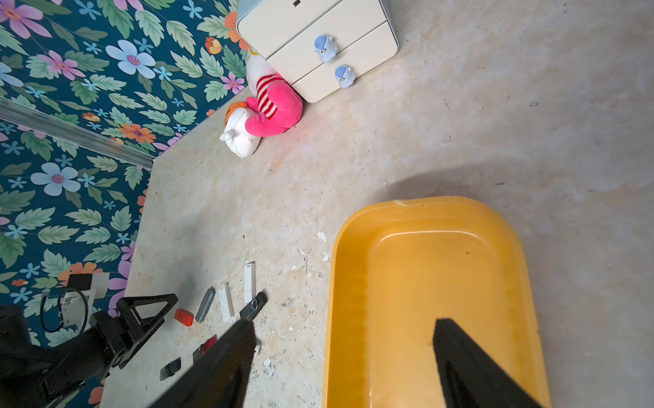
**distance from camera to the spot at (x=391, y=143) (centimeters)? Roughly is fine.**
32 cm.

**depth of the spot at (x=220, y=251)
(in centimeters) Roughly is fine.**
48 cm.

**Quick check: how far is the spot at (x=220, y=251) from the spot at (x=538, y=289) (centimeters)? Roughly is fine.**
48 cm.

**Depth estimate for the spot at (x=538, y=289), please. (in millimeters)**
202 mm.

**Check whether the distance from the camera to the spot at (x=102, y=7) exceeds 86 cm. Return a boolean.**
False

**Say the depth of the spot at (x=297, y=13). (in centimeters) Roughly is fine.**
29 cm.

